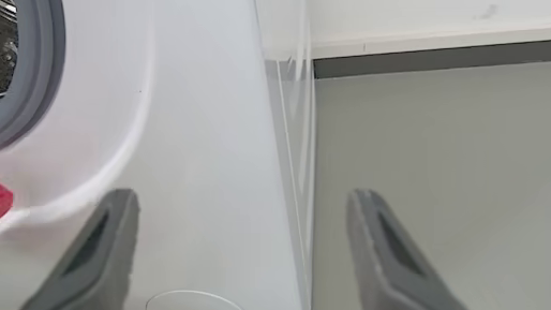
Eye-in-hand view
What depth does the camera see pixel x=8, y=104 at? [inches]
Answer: 15.8 in
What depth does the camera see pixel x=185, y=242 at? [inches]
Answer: 18.7 in
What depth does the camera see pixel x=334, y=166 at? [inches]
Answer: 34.1 in
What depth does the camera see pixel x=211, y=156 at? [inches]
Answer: 15.9 in
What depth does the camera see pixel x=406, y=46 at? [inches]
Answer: 39.0 in
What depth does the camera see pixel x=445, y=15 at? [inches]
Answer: 37.7 in
